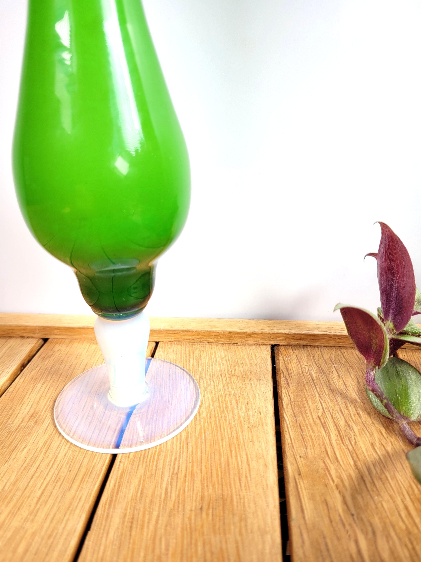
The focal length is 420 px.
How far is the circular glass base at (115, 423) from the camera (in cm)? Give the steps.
Edge pixels: (54, 416), (200, 396)
True span ≈ 9.3 cm
Span in the image = sqrt((200 - 54)^2 + (416 - 396)^2) = 147 px
Depth = focal length * true span / span in the image = 420 * 9.3 / 147 = 26.6 cm
